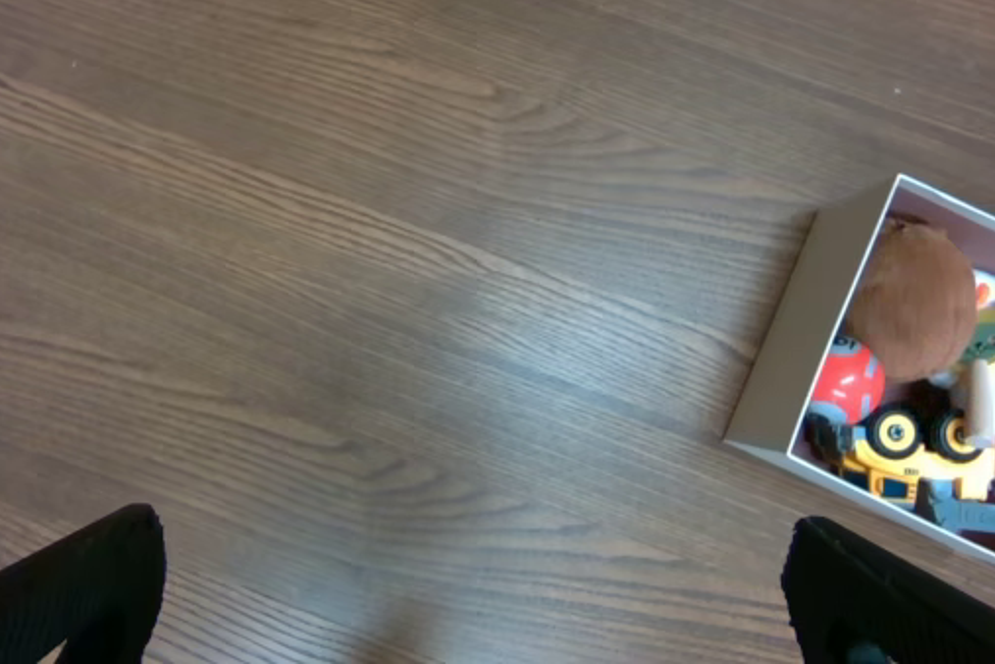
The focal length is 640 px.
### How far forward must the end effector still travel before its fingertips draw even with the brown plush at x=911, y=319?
Approximately 28.2 centimeters.

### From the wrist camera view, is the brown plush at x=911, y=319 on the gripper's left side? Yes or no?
No.

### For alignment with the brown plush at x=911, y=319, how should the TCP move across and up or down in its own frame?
26.9 centimeters to the right, then 10.5 centimeters down.

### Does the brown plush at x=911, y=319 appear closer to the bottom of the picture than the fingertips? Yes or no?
No.

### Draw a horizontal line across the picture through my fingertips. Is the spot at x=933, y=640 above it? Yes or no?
No.

